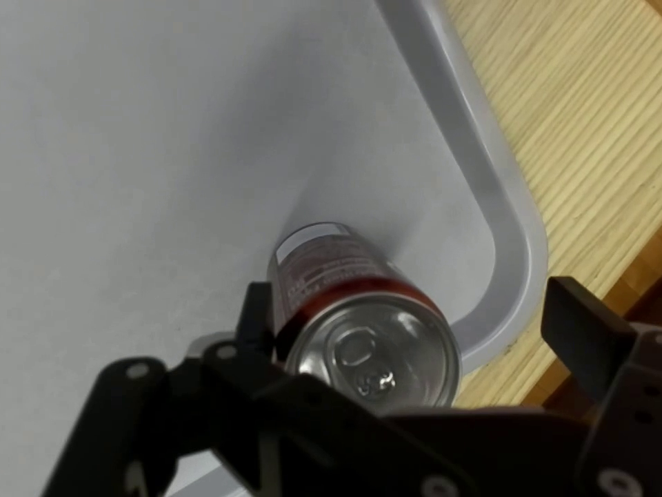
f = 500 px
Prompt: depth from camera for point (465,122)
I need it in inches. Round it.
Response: 9 in

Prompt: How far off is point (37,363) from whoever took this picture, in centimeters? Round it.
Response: 24 cm

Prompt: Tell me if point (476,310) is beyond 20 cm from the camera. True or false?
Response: True

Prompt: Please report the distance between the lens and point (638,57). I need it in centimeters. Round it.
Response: 25 cm

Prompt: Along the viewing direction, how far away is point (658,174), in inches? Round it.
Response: 10 in

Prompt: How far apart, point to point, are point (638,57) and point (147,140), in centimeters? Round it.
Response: 24 cm

